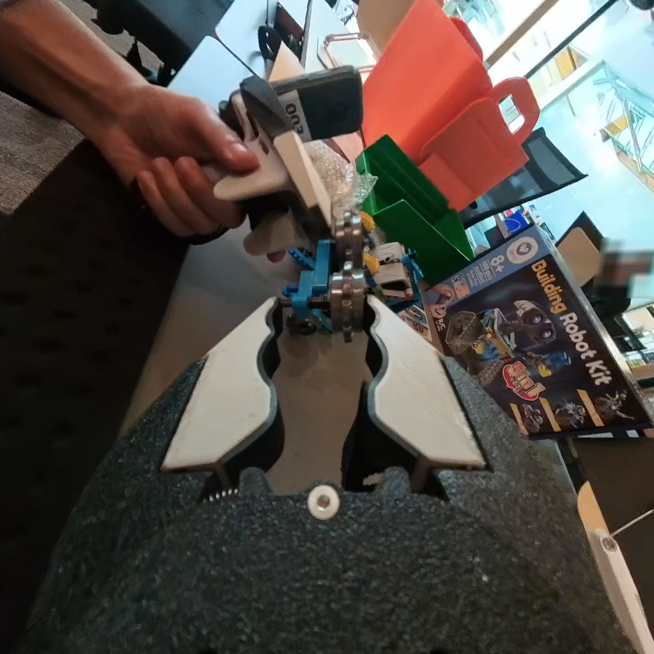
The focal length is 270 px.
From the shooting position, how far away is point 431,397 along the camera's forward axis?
7.8 cm

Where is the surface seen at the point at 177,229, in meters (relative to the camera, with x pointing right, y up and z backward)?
(-0.114, 0.075, -0.211)

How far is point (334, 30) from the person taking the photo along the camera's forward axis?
3.576 ft

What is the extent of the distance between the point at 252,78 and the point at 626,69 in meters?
6.230

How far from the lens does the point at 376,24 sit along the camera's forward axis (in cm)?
87.8

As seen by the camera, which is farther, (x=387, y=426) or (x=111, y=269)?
(x=111, y=269)

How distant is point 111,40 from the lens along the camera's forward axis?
3.323ft

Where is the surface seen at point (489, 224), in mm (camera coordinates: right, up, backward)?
(1833, 1151, -3086)

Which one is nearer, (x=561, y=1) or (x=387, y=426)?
(x=387, y=426)

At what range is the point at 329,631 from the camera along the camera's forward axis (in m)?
0.038

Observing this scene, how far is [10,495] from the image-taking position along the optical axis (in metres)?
0.129

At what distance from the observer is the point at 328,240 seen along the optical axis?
15.7cm

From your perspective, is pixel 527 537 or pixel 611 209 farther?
pixel 611 209

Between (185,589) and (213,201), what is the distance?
0.211 meters

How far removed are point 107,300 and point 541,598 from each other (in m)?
0.240

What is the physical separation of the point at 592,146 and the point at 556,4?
1.863 metres

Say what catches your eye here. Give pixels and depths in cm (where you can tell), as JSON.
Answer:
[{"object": "kit box", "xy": [530, 336], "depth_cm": 43.3}, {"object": "dark table", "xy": [311, 407], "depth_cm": 28.8}, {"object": "green bin", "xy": [407, 201]}]

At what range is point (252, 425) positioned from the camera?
0.070 metres
